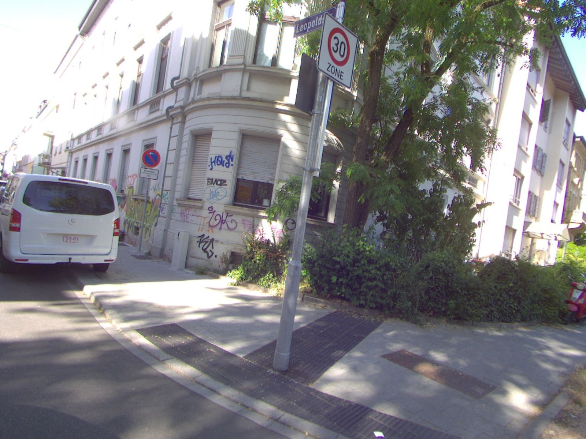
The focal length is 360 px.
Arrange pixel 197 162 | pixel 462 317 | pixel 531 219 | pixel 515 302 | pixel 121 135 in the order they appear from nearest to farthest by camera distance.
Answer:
pixel 462 317 < pixel 515 302 < pixel 197 162 < pixel 121 135 < pixel 531 219

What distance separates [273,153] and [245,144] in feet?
2.50

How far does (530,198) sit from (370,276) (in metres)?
21.7

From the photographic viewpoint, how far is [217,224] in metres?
9.16

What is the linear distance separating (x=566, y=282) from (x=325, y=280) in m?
7.00

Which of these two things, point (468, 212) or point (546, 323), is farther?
point (546, 323)

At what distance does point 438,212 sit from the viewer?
29.8 ft

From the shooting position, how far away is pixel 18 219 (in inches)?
239

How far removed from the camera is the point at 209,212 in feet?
30.4

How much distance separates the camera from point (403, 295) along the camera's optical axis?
6945 millimetres

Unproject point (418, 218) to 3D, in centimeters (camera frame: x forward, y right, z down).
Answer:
(903, 309, -2)

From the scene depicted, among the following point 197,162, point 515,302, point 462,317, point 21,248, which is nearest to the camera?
point 21,248

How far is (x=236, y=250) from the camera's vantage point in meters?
8.95

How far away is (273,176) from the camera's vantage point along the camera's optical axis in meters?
9.28

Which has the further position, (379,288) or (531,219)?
(531,219)

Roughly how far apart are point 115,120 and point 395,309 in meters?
15.4

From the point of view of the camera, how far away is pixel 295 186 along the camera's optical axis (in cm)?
769

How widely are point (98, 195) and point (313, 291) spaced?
4.64 metres

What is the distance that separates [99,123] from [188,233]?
46.2 ft

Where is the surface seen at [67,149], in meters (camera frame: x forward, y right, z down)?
(27.67, -17.58, -5.26)

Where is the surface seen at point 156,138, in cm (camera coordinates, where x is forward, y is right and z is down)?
(1220, -466, -267)

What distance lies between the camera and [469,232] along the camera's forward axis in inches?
350

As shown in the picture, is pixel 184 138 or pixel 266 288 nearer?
pixel 266 288
